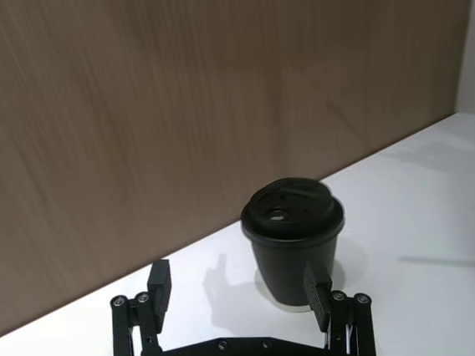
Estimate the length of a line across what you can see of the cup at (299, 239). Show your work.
Real span ≈ 8.3 cm
Endpoints: (255, 257), (344, 221)
Span in the image = √((344 - 255)² + (257 - 221)²) = 96 px
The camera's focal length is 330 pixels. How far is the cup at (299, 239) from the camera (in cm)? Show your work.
Depth = focal length × real span / span in the image = 330 × 8.3 / 96 = 28.5 cm
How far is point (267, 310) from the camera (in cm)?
33.5
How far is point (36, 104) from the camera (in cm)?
30.0
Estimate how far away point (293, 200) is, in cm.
28.9
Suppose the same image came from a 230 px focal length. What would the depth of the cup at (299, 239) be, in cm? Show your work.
Depth = focal length × real span / span in the image = 230 × 8.3 / 96 = 19.9 cm
